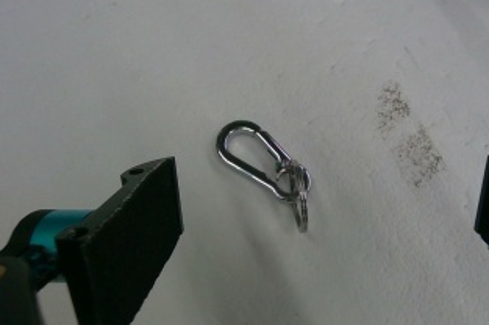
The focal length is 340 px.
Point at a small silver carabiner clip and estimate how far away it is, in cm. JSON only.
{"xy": [288, 167], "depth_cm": 15.7}
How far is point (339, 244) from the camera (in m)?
0.152
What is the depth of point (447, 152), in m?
0.169
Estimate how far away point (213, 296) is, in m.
0.141
